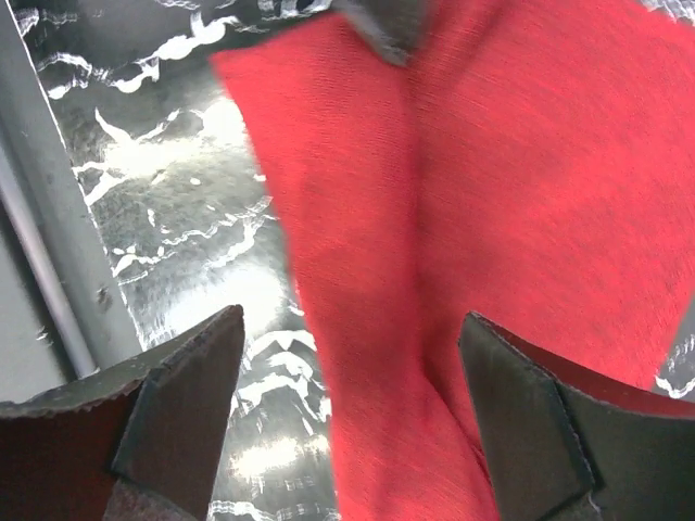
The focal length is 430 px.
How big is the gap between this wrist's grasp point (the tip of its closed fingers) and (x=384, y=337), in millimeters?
48

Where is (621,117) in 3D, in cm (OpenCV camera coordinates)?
(11.6, -6.3, 18.1)

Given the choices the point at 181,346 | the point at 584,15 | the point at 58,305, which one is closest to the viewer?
the point at 181,346

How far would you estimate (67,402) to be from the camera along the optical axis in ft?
0.234

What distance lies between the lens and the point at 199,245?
19.5cm

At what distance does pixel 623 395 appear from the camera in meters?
0.075

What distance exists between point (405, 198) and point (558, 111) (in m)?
0.076

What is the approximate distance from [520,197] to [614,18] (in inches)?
3.20

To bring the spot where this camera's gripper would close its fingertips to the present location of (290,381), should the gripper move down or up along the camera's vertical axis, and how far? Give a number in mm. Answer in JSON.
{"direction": "down", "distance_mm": 36}

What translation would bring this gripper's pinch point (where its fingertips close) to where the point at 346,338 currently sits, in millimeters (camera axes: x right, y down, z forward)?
(0, 14, 44)

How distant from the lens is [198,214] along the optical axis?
192 millimetres

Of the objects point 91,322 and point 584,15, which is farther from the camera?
point 91,322

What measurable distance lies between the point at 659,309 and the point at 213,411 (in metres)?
0.196

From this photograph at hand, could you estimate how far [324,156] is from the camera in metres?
0.179

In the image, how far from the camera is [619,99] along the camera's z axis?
18.0 cm

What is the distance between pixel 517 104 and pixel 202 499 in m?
0.185

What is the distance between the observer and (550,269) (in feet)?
0.630

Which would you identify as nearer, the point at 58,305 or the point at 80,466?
the point at 80,466

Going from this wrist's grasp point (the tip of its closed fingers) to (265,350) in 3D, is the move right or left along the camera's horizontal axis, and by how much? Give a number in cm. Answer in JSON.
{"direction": "left", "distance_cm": 3.9}

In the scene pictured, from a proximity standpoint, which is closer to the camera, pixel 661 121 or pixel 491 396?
pixel 491 396

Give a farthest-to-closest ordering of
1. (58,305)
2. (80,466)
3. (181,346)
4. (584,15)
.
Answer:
1. (58,305)
2. (584,15)
3. (181,346)
4. (80,466)

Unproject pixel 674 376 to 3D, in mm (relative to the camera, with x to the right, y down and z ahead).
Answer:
(152, 52, 198)

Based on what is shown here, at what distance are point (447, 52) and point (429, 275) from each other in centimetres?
9.6

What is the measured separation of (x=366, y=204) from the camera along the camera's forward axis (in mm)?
182

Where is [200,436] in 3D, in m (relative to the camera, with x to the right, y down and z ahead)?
(-0.039, 0.044, 0.109)

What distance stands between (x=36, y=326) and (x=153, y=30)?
5.79 inches

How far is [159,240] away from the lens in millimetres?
195
